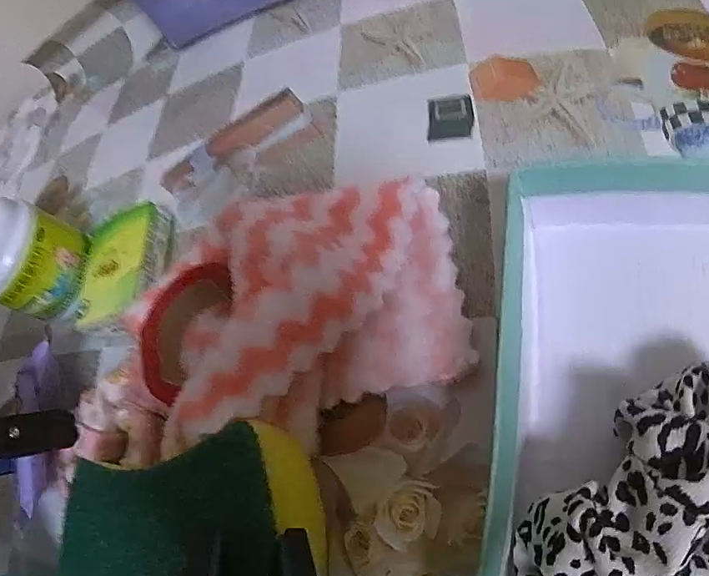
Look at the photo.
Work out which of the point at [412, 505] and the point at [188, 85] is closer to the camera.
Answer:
the point at [412, 505]
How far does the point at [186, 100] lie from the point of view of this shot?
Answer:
about 31.5 centimetres
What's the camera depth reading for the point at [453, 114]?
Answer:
about 21.5 centimetres
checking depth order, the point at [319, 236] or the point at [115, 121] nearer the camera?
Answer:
the point at [319, 236]
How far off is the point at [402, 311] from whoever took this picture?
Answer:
about 17.8 centimetres
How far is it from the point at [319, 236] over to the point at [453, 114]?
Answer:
about 9.4 centimetres
